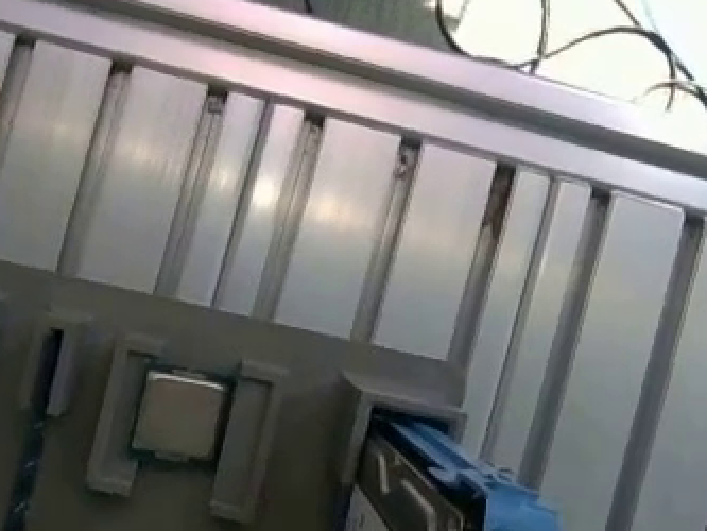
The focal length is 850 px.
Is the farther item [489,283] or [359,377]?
[489,283]

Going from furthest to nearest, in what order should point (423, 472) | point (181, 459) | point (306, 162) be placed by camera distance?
point (306, 162)
point (181, 459)
point (423, 472)

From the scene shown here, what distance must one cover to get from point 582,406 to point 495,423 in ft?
0.12

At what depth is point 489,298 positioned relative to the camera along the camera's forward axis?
0.35 m

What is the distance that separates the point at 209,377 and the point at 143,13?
14.7cm

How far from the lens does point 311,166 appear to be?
34.3 cm

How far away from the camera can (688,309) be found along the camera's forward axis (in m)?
0.36

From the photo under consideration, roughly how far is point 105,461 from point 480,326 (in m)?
0.16

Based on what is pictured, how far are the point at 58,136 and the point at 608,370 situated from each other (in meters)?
0.24

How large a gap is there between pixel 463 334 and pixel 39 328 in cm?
16.6

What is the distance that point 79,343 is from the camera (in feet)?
0.98

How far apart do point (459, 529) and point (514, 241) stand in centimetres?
18.2

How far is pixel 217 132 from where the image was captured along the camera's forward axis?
0.34m

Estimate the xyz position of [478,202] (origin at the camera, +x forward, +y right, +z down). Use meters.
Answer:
(0.348, 0.049, -0.025)

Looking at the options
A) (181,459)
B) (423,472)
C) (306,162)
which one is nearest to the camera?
(423,472)

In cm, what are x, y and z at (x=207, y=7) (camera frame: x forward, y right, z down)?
(33.3, -5.9, -10.3)

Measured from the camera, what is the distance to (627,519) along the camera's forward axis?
1.167ft

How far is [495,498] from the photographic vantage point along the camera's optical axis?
7.29 inches

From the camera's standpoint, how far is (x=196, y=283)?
0.33m

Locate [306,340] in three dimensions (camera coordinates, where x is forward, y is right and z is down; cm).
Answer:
(32.7, -1.9, 2.9)

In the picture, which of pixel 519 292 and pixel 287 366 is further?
pixel 519 292

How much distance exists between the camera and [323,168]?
0.34 m

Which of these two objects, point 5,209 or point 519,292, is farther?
point 519,292
